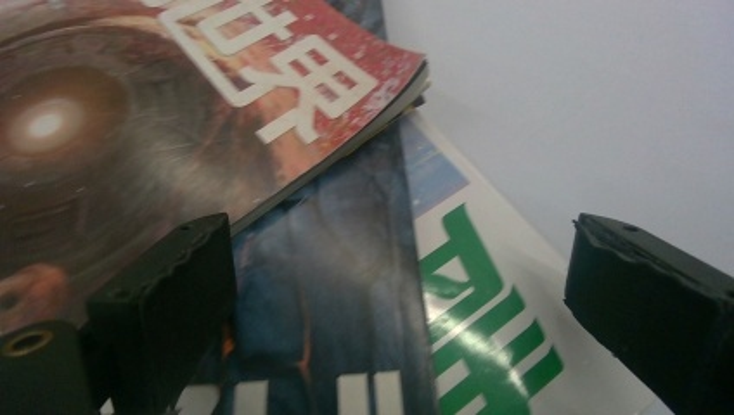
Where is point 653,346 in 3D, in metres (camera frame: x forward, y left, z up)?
(0.066, -0.051, -0.025)

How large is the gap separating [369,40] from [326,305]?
0.305 ft

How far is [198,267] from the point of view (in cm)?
7.1

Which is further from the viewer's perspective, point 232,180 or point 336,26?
point 336,26

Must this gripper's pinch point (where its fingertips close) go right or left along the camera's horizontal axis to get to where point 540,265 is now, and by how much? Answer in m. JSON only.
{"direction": "right", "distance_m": 0.042}

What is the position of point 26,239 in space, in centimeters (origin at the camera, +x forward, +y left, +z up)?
(9.1, 8.2, -0.8)

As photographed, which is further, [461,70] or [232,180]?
[461,70]

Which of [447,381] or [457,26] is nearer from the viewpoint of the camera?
[447,381]

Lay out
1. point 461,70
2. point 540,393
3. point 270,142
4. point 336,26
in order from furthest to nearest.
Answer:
point 461,70
point 336,26
point 270,142
point 540,393

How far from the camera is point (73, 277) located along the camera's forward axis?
8.6 centimetres

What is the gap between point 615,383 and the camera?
3.68 inches

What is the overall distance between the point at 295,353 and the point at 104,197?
2.43 inches

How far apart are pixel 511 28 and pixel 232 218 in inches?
6.33

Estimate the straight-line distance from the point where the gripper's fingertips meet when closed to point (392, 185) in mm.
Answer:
13

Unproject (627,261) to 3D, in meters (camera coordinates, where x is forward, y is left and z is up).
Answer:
(0.069, -0.048, -0.010)

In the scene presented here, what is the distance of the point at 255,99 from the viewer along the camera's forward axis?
0.107 m

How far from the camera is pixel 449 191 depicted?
0.121 meters

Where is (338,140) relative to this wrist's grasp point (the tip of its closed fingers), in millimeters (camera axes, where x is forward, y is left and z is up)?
(1, 17, 26)

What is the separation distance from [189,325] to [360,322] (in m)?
0.041

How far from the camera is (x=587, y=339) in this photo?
3.89 inches

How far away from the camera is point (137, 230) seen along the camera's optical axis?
0.295 feet

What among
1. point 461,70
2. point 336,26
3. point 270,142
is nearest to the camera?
point 270,142

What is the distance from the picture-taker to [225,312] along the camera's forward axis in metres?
0.090

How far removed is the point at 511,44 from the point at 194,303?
0.574ft

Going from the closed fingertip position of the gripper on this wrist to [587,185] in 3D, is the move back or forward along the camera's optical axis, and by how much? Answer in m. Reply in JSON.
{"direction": "forward", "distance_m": 0.028}

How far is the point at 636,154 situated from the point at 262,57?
0.474ft

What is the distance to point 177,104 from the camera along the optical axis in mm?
106
